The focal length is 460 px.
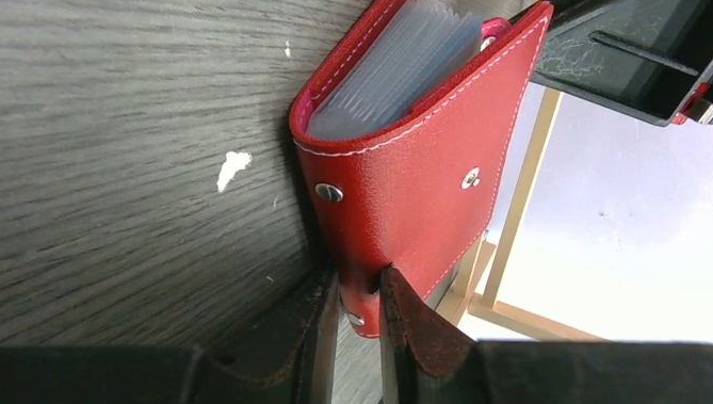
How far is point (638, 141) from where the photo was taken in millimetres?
536

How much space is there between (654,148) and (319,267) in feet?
1.758

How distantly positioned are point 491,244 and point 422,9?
1.109 feet

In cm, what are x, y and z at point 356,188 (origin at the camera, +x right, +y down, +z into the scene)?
(0.0, -0.3, 10.8)

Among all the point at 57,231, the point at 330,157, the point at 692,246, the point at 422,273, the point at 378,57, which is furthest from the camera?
the point at 692,246

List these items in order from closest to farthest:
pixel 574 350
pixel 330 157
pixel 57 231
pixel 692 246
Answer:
pixel 574 350 < pixel 57 231 < pixel 330 157 < pixel 692 246

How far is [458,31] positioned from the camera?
129 mm

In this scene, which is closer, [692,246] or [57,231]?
[57,231]

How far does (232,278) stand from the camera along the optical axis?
103mm

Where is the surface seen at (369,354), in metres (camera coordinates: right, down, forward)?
(0.007, 0.080, 0.239)

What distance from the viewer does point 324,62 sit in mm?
111

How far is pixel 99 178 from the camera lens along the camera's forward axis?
0.065m

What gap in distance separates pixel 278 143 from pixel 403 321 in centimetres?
4.8

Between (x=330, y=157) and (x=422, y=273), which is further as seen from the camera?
(x=422, y=273)

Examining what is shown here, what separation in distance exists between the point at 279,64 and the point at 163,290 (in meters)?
0.050

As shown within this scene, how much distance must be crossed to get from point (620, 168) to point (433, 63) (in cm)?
52.5

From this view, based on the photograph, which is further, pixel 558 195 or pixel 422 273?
pixel 558 195

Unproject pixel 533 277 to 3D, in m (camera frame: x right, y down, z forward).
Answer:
(0.247, 0.106, 0.634)

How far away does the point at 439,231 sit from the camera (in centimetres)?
16.0

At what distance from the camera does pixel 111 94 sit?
64 mm

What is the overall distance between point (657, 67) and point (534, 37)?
0.106 m

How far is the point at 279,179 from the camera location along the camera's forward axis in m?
0.109

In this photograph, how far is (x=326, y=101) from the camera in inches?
4.38
